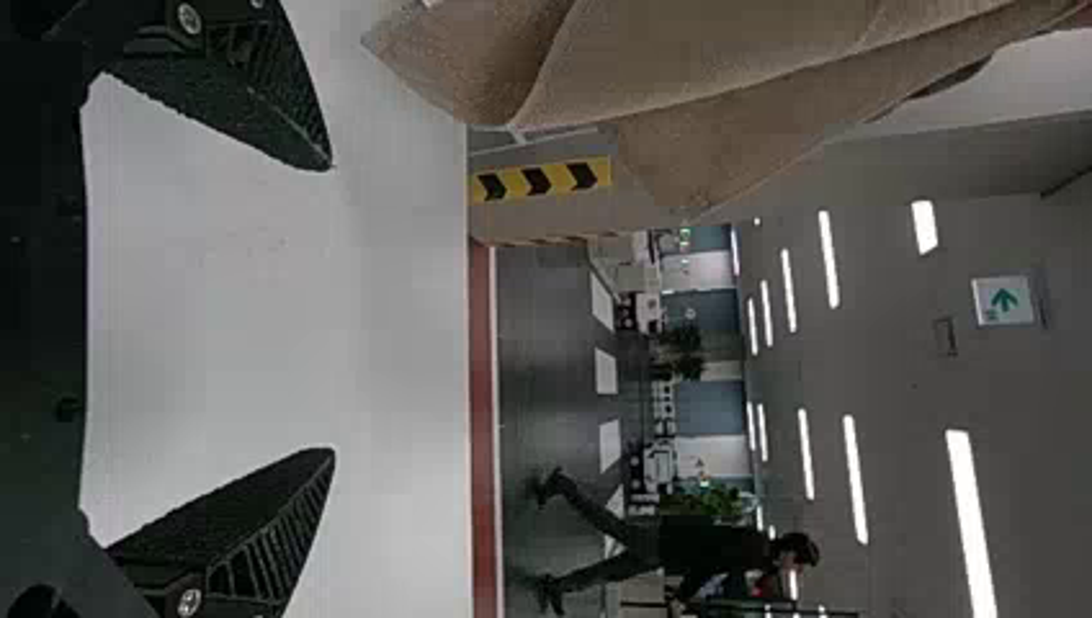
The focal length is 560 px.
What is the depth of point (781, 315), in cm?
884.1
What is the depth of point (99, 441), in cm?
21.2
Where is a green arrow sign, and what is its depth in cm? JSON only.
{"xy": [1005, 302], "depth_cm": 262.6}
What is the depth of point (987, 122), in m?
1.90
